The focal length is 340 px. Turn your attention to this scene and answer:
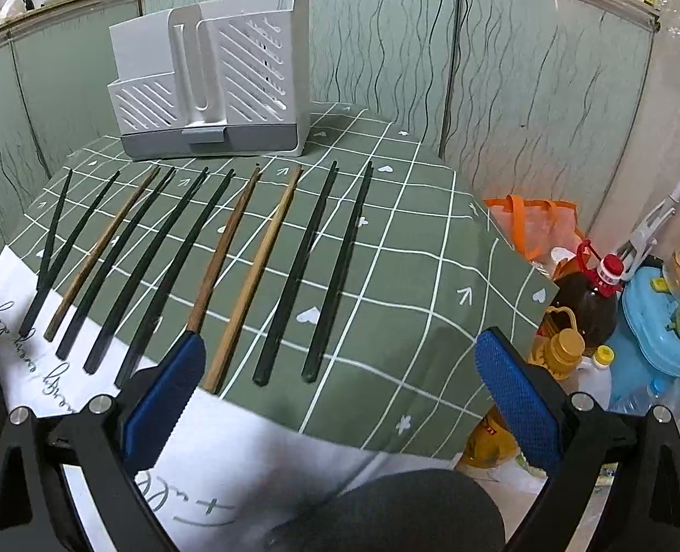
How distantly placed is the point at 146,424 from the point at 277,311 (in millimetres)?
146

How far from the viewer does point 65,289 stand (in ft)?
0.701

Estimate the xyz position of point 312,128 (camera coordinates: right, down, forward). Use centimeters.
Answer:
(-3.6, -19.2, 40.6)

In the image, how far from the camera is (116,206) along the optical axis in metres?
0.289

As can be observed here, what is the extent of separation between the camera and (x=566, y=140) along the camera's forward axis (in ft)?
1.853

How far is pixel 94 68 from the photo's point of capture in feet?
1.987

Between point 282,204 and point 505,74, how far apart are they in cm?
56.7

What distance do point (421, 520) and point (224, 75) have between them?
0.391 m

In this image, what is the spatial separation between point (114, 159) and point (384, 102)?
0.569 metres

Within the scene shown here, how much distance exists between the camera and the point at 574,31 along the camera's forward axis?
15.60 inches

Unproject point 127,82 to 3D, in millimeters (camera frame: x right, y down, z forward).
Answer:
(-246, -214, 280)

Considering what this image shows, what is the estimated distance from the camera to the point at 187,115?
1.054 ft

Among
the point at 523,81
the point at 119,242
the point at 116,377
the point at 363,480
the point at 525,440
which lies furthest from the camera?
the point at 523,81

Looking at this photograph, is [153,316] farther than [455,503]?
Yes

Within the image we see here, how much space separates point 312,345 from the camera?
0.196 metres

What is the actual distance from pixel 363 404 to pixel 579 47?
726 millimetres

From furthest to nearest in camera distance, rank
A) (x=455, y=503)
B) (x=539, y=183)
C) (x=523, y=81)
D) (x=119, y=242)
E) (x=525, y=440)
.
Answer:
(x=539, y=183) > (x=523, y=81) > (x=119, y=242) > (x=455, y=503) > (x=525, y=440)

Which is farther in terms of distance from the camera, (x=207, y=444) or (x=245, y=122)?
(x=245, y=122)

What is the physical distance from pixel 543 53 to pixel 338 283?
0.634 m

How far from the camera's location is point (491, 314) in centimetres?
24.5

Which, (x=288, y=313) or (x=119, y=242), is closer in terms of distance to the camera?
(x=288, y=313)

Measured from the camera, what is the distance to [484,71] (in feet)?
1.760

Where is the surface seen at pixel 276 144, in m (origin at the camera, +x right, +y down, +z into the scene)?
(-0.070, -0.143, 0.341)
